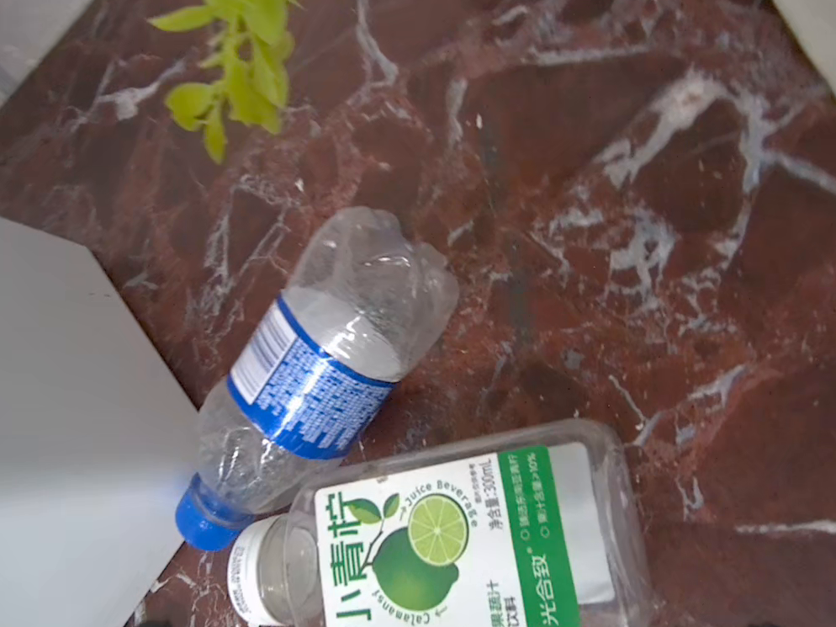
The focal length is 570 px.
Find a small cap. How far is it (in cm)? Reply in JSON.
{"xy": [247, 549], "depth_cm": 22.5}
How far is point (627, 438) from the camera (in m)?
0.210
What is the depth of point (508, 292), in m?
0.239
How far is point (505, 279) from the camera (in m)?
0.241
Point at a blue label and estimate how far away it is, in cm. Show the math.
Position in the image: (304, 395)
Opposite edges: (247, 346), (359, 434)
Apparent size = sqrt((359 - 247)^2 + (434 - 346)^2) = 142 px
Actual size ≈ 5.4 cm
Depth = focal length * actual size / apparent size = 570 * 5.4 / 142 = 21.7 cm
